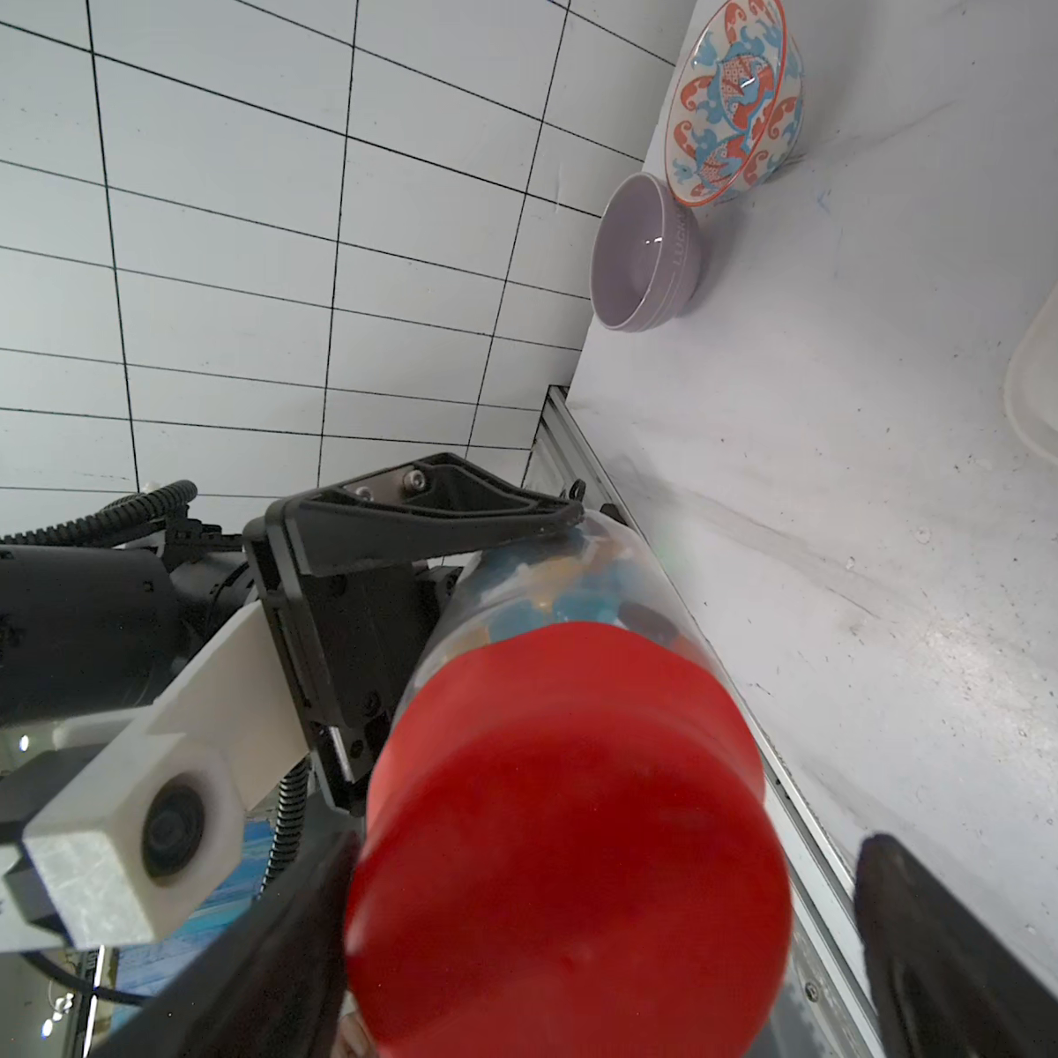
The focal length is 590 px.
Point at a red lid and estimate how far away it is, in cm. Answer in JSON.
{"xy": [569, 826], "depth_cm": 7.5}
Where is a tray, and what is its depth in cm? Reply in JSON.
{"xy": [1032, 403], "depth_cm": 28.1}
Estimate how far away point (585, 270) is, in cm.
67.1
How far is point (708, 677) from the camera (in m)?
0.099
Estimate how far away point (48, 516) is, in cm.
59.7
